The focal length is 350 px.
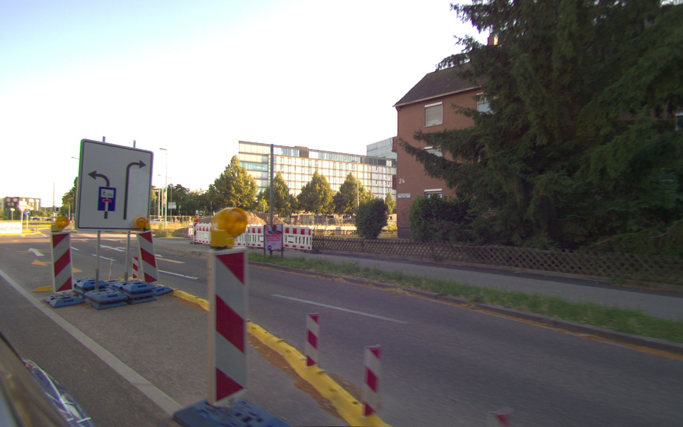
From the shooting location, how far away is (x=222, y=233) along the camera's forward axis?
17.7m

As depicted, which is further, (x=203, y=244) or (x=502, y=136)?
(x=203, y=244)

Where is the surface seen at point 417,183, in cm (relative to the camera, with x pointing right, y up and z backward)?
(550, 191, -2398)

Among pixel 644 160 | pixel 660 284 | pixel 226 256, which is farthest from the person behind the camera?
pixel 226 256

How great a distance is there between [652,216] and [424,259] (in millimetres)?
6120

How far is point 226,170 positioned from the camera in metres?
76.1

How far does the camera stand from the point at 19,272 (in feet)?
34.1

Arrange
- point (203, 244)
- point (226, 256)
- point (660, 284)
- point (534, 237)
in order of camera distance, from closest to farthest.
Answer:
point (660, 284) → point (534, 237) → point (226, 256) → point (203, 244)

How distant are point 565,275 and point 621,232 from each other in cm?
271

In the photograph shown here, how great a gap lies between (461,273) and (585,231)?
357cm

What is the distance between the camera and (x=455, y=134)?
14.5m

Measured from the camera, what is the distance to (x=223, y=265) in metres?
12.2

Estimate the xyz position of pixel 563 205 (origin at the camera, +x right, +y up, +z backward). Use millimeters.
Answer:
(6795, 195, -10625)

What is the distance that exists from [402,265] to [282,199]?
6972cm

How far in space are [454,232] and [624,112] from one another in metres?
5.73

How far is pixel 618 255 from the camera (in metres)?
9.40

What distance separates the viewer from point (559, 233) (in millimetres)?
10460

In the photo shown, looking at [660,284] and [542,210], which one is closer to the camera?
[660,284]

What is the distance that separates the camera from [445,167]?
14.4m

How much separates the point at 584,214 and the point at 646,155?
1.99 metres

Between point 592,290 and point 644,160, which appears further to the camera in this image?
point 644,160

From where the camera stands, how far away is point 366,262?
12.2m

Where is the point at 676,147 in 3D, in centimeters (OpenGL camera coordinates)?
(769, 143, -804)
